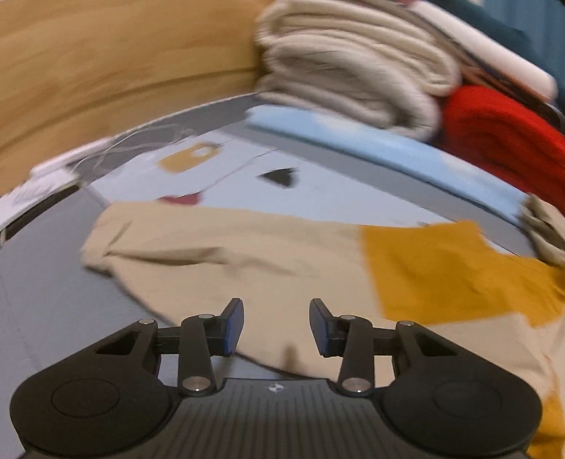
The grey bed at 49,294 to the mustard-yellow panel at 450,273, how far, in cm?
approximately 44.8 cm
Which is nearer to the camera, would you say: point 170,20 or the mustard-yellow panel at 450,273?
the mustard-yellow panel at 450,273
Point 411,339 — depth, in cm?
approximately 7.9 cm
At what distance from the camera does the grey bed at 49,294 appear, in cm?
approximately 21.3 cm
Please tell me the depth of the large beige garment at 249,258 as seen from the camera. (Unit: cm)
approximately 28.1 cm
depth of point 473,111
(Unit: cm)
approximately 49.2 cm
